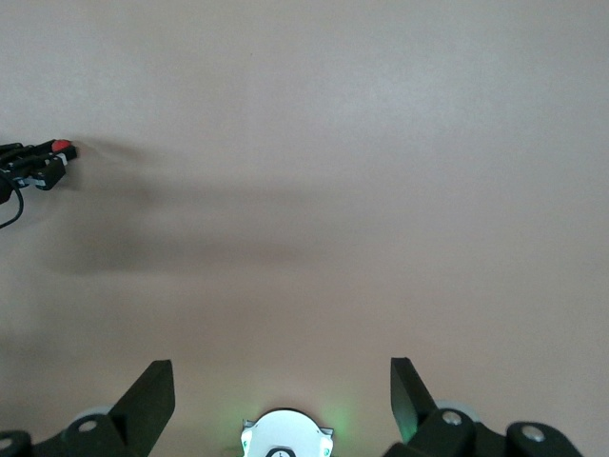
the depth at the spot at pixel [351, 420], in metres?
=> 0.747 metres.
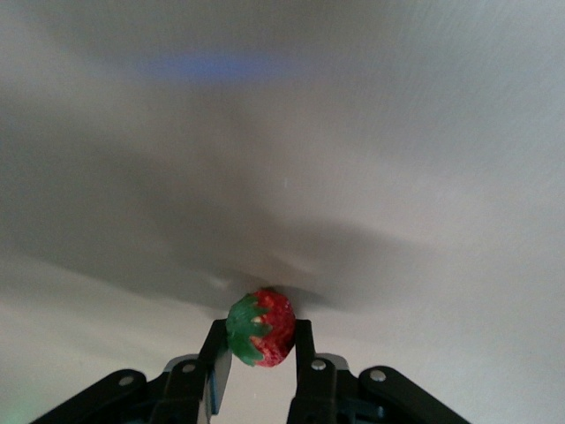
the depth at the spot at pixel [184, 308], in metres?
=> 0.172 metres.
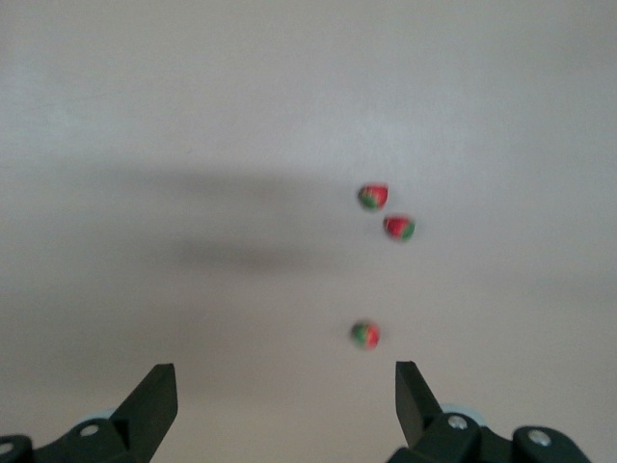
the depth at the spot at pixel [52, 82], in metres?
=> 0.446 metres.
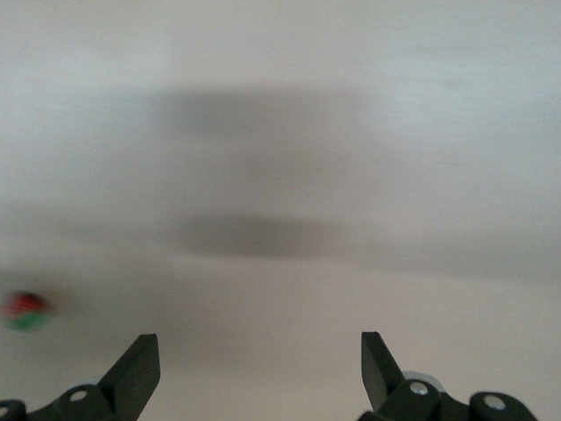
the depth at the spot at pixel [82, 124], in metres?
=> 0.276 metres.
